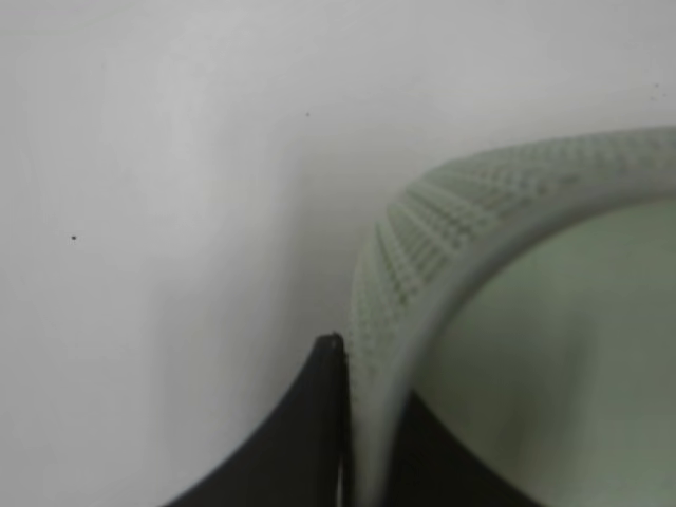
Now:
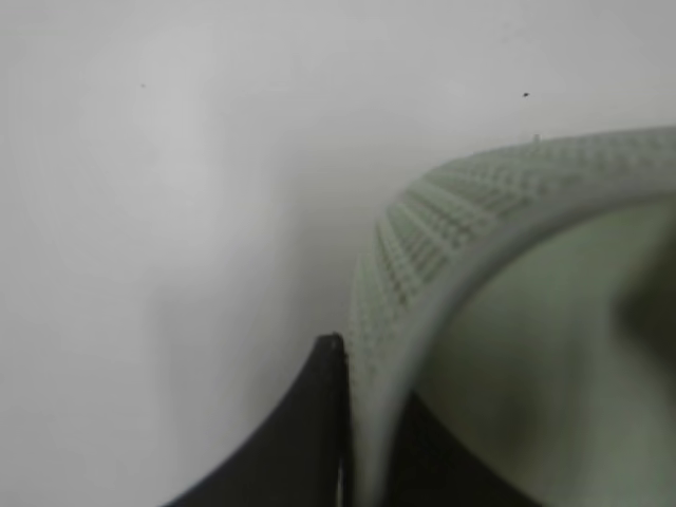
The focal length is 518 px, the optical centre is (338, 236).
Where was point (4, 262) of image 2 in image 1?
[157, 268]
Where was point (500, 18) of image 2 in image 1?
[648, 79]
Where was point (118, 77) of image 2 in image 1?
[286, 104]
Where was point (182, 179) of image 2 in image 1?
[330, 205]
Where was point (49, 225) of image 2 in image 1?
[203, 237]
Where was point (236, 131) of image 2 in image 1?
[386, 164]
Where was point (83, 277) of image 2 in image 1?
[228, 288]
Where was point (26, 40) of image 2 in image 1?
[207, 61]
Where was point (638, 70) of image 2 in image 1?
out of view
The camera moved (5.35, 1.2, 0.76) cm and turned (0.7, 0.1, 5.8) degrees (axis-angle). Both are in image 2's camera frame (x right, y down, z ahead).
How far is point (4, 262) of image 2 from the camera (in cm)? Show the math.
In image 1: (157, 268)
Lens distortion: small
Corrected for the turn = (157, 268) rotated by (-0.7, -0.1, -5.8) degrees = (160, 293)
Disparity in x = 160 − 4 = 156 px
Pixels from centre = 160 − 338 = -178 px
Depth = (focal length × move right − pixels from centre × move ahead) / disparity = (518 × 5.35 − (-178) × 0.76) / 156 = (2771.3 − (-135.28)) / 156 = 2906.58 / 156 = 18.6 cm
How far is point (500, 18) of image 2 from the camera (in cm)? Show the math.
In image 1: (648, 79)
Lens distortion: small
Corrected for the turn = (648, 79) rotated by (-0.7, -0.1, -5.8) degrees = (629, 56)
Disparity in x = 629 − 500 = 129 px
Pixels from centre = 629 − 338 = 291 px
Depth = (focal length × move right − pixels from centre × move ahead) / disparity = (518 × 5.35 − 291 × 0.76) / 129 = (2771.3 − 221.16) / 129 = 2550.14 / 129 = 19.8 cm
